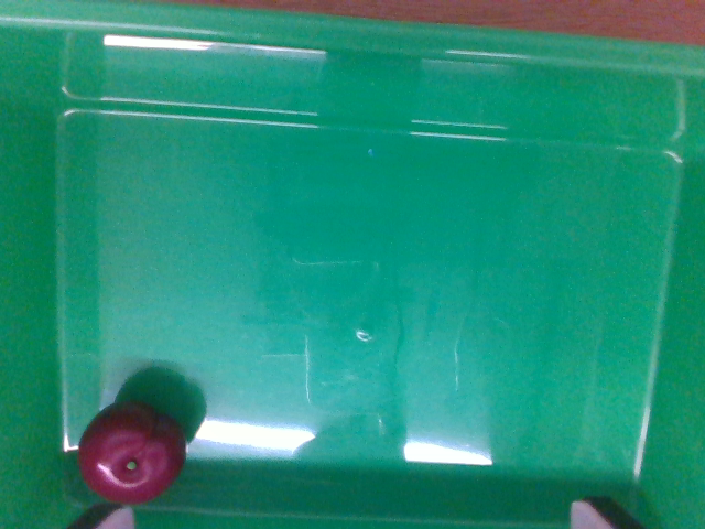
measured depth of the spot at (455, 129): 365 mm.
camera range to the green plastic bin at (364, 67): 344 mm.
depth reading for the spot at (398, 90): 351 mm.
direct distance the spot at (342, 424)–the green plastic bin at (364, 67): 201 mm.
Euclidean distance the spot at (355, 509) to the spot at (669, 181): 261 mm.
